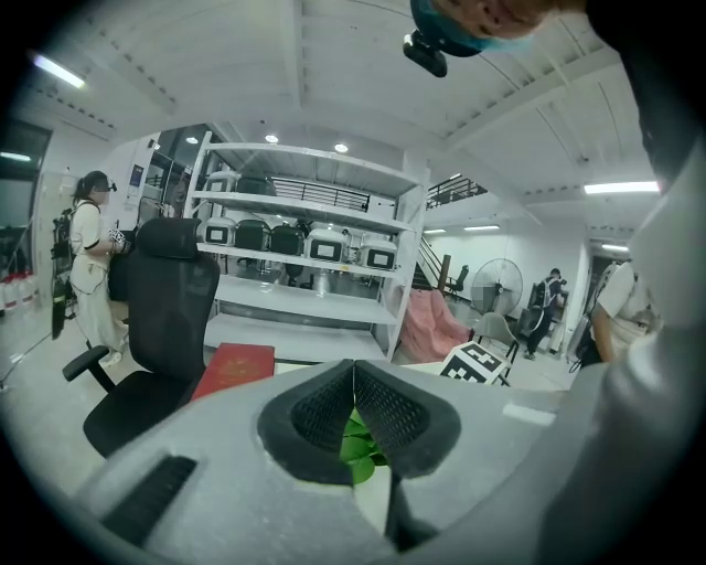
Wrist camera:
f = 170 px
Is a standing fan in the frame?

Yes

Where along the depth axis is the surface at (x=308, y=178), counting from the camera? In feet, please. Number only.

5.3

